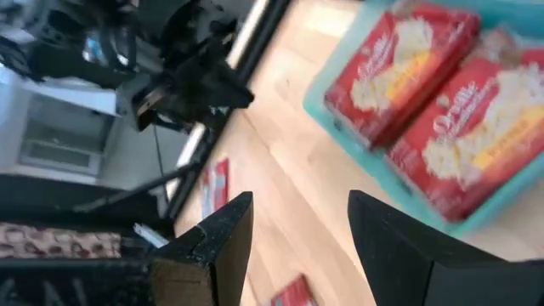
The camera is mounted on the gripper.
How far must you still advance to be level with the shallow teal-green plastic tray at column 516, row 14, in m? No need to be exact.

0.17 metres.

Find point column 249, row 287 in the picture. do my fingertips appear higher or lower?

Higher.

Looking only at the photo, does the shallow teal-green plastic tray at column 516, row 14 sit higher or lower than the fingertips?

Higher.

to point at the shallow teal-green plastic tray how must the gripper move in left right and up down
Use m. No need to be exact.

0.20 metres right / 0.09 metres up.

